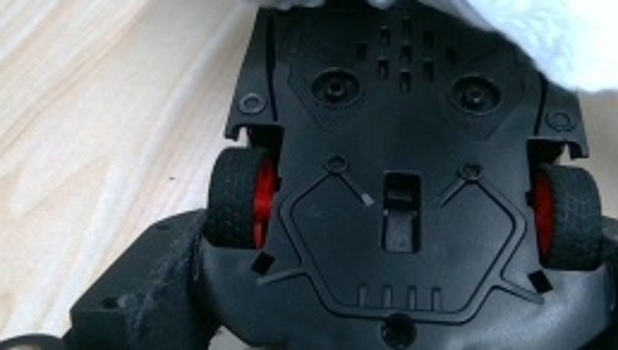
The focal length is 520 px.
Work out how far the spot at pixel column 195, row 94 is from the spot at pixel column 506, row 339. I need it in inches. approximately 4.6 inches
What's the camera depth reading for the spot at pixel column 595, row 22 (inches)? approximately 3.6 inches
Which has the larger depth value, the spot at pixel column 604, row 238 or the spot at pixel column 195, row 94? the spot at pixel column 195, row 94
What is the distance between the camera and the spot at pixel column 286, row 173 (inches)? approximately 3.3 inches
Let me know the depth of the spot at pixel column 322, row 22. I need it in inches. approximately 3.9 inches
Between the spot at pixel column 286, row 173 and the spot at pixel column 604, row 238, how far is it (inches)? approximately 2.0 inches
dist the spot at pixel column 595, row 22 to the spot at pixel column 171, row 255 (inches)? approximately 3.2 inches
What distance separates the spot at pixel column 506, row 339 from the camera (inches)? approximately 2.6 inches
